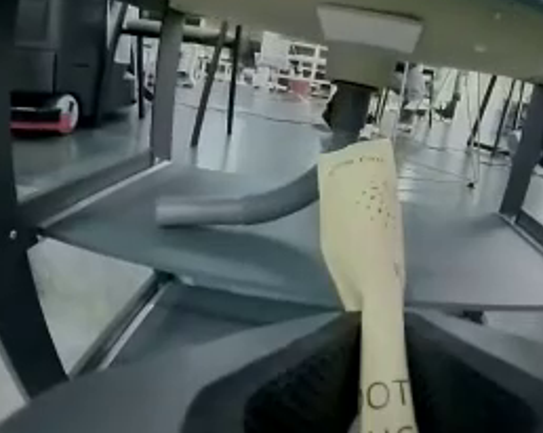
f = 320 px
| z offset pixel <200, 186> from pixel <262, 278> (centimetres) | 18.5 |
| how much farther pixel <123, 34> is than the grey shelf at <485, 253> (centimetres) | 85.3 |
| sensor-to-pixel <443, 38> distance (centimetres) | 20.2 |
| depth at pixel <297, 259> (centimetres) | 32.2 |
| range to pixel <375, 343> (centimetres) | 9.9 |
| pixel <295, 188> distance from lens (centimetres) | 34.0 |
